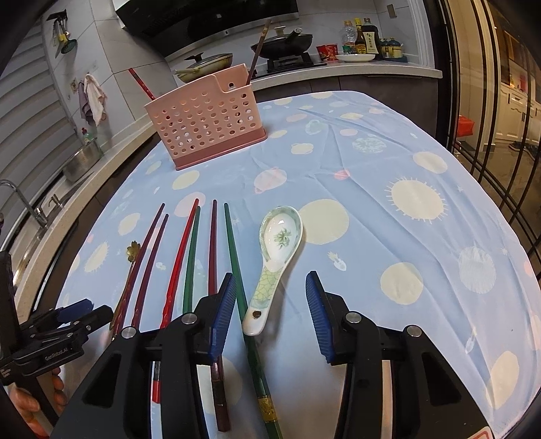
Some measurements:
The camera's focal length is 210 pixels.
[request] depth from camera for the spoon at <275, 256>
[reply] Close to 16.5cm.
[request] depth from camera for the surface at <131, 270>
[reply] Close to 20.7cm.
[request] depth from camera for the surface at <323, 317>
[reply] Close to 8.2cm.
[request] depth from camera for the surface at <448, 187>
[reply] Close to 17.2cm.
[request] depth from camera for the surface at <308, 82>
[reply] Close to 66.8cm.
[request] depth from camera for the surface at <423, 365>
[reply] Close to 4.9cm.
